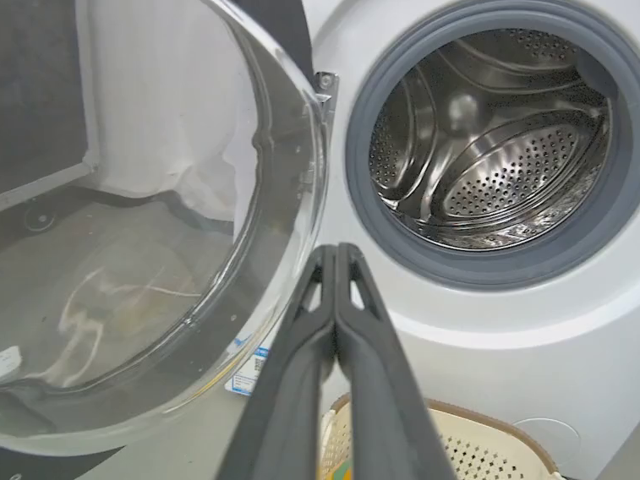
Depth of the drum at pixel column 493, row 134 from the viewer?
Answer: 786 mm
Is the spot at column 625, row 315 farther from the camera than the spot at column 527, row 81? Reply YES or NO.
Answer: NO
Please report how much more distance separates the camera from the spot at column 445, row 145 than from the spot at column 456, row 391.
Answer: 234 mm
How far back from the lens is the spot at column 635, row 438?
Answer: 720 mm
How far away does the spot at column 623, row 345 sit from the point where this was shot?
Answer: 487 mm
